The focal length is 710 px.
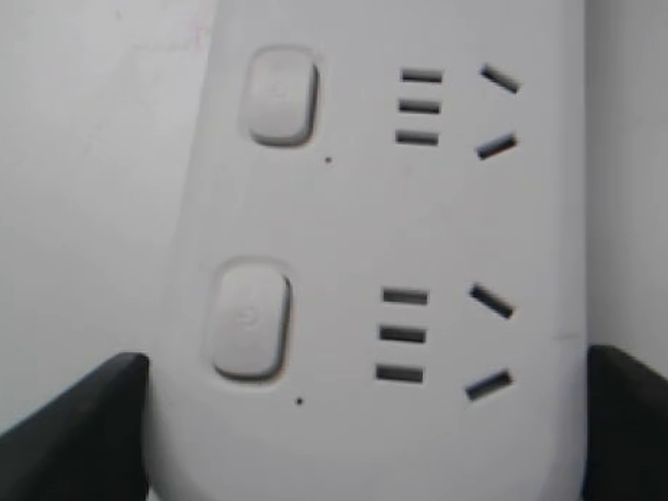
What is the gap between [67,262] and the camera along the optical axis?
149mm

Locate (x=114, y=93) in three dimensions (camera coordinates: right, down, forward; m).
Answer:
(-0.049, -0.035, 0.161)

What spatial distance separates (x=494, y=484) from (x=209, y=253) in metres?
0.053

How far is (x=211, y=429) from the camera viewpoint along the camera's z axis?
0.334 feet

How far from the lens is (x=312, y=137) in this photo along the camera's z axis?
0.114 metres

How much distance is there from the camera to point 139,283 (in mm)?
147

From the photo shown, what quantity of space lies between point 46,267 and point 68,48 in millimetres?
52

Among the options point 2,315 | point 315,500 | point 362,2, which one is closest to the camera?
point 315,500

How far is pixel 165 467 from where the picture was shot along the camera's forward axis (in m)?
0.102

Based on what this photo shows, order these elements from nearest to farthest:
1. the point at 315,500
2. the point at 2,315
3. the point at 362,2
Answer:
1. the point at 315,500
2. the point at 362,2
3. the point at 2,315

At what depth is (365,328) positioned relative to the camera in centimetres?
10.4

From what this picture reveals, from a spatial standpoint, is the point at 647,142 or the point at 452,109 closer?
the point at 452,109

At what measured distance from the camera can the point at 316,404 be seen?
0.101m

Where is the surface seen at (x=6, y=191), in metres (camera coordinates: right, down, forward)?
(-0.069, -0.013, 0.154)

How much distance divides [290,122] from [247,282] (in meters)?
0.027

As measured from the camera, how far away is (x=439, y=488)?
9.7cm

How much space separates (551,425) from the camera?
9.9 centimetres

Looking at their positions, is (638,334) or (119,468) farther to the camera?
(638,334)

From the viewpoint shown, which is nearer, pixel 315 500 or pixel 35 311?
pixel 315 500

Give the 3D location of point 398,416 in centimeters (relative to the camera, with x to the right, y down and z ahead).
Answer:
(0.9, 2.3, 10.0)

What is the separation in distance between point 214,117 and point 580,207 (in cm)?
6.1

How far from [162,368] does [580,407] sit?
0.200 ft

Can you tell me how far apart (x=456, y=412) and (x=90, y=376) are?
0.178 feet
